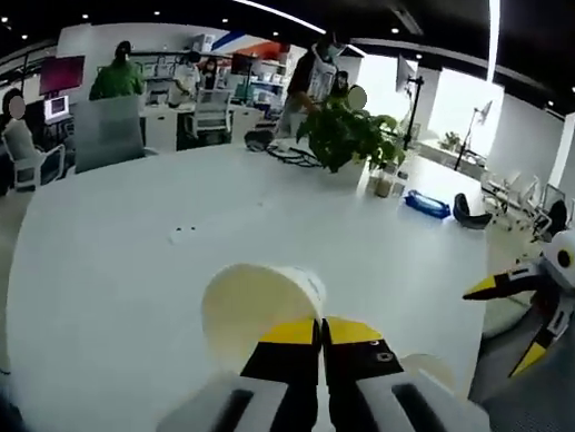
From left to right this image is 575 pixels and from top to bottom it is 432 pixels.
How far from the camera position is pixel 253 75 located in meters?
3.547

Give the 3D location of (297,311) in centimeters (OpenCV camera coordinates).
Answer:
(0.4, 4.6, 10.6)

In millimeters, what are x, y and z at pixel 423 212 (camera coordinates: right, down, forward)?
(463, -10, 711)

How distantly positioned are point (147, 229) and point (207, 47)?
17.846ft

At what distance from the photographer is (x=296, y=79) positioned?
1460mm

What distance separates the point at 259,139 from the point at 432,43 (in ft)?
16.013

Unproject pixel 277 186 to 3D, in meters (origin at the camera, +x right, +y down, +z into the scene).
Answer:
(-0.032, -0.093, 0.739)

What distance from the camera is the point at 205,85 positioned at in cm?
385.3

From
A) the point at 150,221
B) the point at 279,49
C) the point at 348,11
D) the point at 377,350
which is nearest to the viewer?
the point at 377,350

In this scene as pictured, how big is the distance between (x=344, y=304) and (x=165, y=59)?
5427 mm

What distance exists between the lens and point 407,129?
1906 mm

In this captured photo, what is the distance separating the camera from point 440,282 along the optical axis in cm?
40.8

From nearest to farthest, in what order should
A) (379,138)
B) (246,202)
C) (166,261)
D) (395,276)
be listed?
1. (166,261)
2. (395,276)
3. (246,202)
4. (379,138)

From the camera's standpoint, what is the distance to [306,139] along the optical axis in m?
1.436

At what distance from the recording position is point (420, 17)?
2.519 metres

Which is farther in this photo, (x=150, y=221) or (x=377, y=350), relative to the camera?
(x=150, y=221)

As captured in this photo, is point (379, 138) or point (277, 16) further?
point (277, 16)

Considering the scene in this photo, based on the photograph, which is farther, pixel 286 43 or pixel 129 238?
pixel 286 43

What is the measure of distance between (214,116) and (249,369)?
10.047ft

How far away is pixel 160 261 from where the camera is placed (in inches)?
15.16

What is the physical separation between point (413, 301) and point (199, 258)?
15.69 inches

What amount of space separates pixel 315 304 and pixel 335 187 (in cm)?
72.2

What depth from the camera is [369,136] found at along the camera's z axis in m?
0.678
